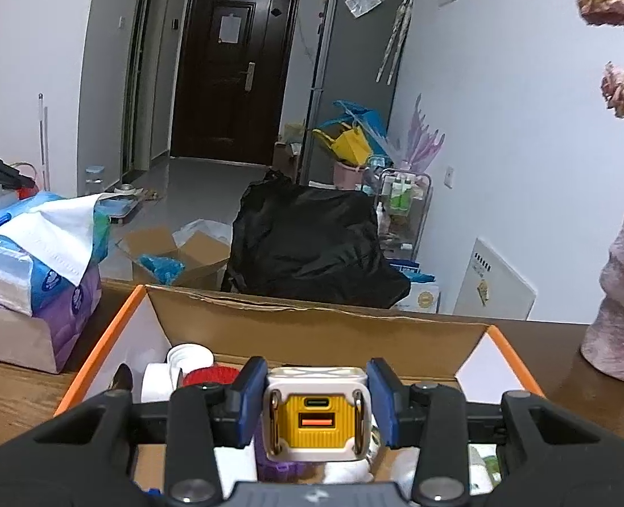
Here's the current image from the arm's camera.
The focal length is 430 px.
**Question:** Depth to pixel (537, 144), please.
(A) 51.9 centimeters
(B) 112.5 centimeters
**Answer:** B

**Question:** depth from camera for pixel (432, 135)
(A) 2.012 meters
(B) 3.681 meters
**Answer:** A

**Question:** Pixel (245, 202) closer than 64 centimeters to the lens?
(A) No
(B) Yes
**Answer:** A

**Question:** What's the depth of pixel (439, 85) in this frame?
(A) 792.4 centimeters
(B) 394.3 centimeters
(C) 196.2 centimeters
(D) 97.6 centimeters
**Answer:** C

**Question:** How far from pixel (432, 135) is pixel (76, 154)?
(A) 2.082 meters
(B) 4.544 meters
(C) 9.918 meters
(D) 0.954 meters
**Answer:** A

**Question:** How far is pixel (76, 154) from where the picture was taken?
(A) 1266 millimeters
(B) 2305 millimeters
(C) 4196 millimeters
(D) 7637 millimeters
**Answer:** B

